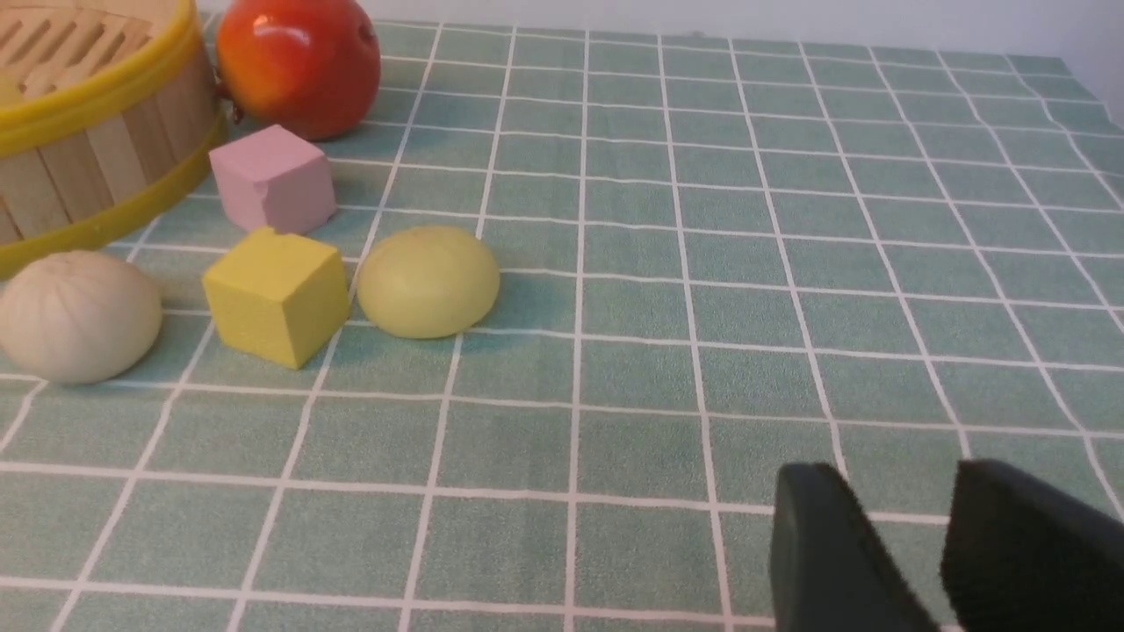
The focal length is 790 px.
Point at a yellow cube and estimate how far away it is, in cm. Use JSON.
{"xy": [274, 295], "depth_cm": 28.4}
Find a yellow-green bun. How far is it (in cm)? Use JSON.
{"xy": [427, 281], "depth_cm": 30.2}
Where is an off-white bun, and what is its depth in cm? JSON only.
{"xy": [77, 315], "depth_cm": 27.5}
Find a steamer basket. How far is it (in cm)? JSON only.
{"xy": [97, 167], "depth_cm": 33.7}
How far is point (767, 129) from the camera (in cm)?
47.6
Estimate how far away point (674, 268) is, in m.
0.370
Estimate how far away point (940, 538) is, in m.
0.268
